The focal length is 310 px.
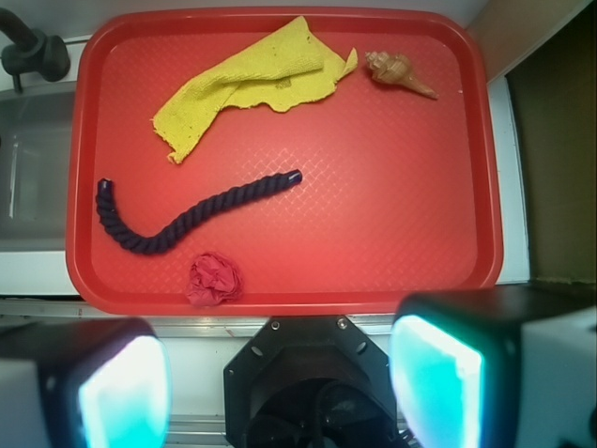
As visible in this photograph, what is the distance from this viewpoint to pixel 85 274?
10.66 inches

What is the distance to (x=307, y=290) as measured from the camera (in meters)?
0.292

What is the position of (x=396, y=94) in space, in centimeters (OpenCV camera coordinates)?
(10.1, -13.3, 31.9)

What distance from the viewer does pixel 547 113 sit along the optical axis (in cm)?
28.5

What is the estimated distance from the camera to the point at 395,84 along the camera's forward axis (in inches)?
12.59

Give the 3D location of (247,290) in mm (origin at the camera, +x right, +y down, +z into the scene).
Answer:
(-48, 62, 287)

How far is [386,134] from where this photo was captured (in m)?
0.314

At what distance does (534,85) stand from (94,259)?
0.465 meters

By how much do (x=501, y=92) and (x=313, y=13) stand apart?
0.720 ft

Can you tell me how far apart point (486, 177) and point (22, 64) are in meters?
0.481

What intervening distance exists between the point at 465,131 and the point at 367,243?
6.17 inches

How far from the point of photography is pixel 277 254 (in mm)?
294

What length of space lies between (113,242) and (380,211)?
10.25 inches

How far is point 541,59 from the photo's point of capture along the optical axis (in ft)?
0.927

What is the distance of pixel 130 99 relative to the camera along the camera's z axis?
0.299m

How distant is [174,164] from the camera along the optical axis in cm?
29.6

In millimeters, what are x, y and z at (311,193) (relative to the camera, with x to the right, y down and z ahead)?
(12, -29, 302)

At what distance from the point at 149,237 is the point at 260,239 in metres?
0.105
